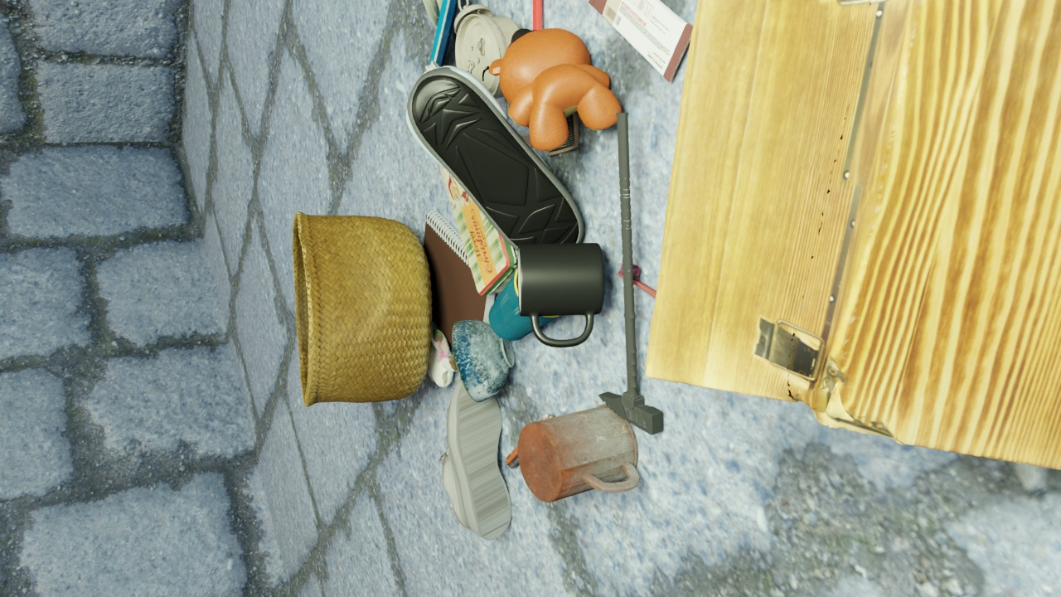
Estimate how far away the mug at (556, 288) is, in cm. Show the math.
Edge pixels: (560, 243), (560, 347)
Real span: about 11.1 cm
Apparent span = 347 - 243 = 104 px
Focal length: about 760 px
Distance from the camera = focal length * real span / apparent span = 760 * 11.1 / 104 = 81.1 cm
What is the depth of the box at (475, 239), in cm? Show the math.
Edge pixels: (445, 168), (495, 293)
Real span: about 17.6 cm
Apparent span = sqrt((495 - 445)^2 + (293 - 168)^2) = 135 px
Distance from the camera = focal length * real span / apparent span = 760 * 17.6 / 135 = 99.1 cm
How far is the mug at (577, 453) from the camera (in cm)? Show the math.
Edge pixels: (517, 461), (636, 444)
Real span: about 13.1 cm
Apparent span = sqrt((636 - 517)^2 + (461 - 444)^2) = 120 px
Distance from the camera = focal length * real span / apparent span = 760 * 13.1 / 120 = 83.0 cm
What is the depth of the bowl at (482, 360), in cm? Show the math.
Edge pixels: (463, 320), (493, 396)
Real span: about 11.1 cm
Apparent span = sqrt((493 - 463)^2 + (396 - 320)^2) = 82 px
Distance from the camera = focal length * real span / apparent span = 760 * 11.1 / 82 = 102.9 cm
